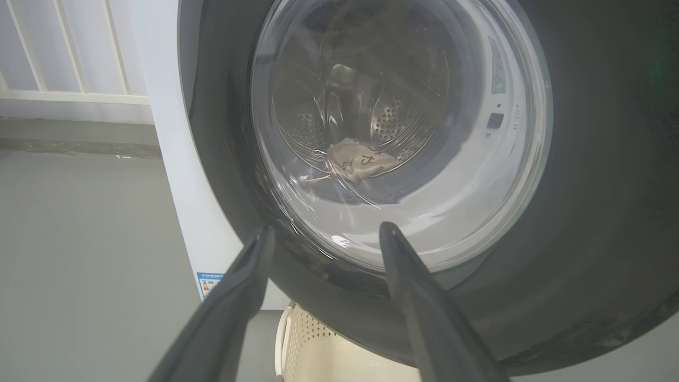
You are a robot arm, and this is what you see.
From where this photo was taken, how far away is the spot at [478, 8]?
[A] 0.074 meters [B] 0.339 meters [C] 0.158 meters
B
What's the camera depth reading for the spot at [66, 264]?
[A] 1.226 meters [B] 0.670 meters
B
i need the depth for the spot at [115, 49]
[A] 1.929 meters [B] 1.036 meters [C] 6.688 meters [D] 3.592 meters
B
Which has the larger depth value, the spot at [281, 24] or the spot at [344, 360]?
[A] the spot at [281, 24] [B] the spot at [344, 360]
B
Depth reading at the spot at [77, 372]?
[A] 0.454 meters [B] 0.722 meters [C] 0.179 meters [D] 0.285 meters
A
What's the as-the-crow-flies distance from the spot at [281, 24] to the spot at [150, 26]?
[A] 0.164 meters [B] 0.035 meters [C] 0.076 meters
A
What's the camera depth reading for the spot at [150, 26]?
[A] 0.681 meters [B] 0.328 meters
B
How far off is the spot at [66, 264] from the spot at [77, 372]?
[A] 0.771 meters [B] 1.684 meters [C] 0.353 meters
C
